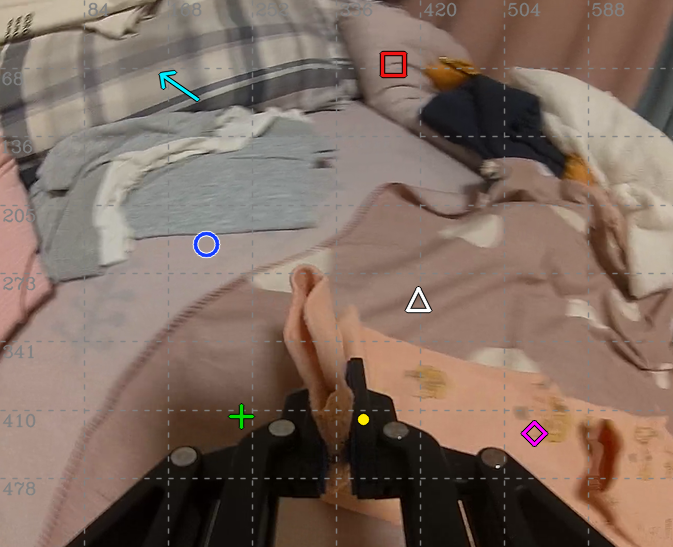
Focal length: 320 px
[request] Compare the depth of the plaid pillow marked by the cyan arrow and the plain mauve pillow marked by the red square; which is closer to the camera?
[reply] the plaid pillow
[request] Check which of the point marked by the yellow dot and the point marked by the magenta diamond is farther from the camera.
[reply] the point marked by the magenta diamond
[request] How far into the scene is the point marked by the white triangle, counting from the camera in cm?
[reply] approximately 22.7 centimetres
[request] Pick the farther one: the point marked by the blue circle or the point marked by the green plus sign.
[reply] the point marked by the blue circle
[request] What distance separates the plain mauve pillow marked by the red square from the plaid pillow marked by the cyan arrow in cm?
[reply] approximately 42.1 centimetres
